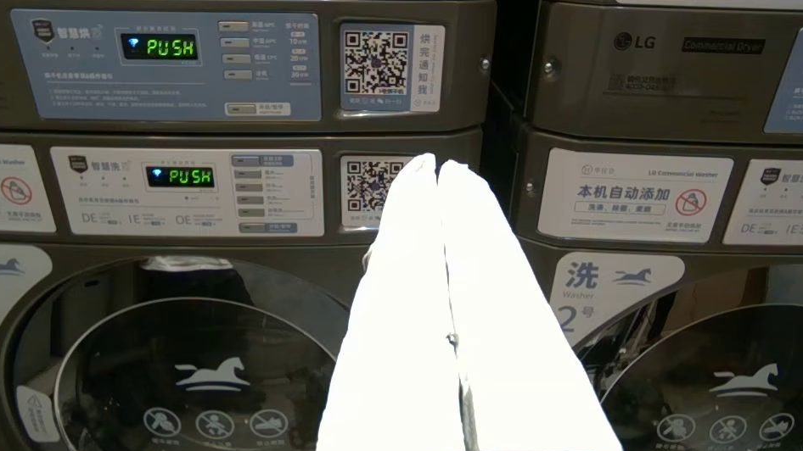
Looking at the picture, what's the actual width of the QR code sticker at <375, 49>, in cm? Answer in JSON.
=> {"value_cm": 6.3}
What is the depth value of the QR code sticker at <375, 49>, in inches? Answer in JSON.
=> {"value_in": 21.3}
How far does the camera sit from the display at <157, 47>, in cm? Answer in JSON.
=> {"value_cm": 52.5}
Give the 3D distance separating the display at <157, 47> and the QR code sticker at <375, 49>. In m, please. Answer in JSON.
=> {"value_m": 0.205}
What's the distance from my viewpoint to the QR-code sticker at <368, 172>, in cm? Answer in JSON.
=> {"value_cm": 60.1}
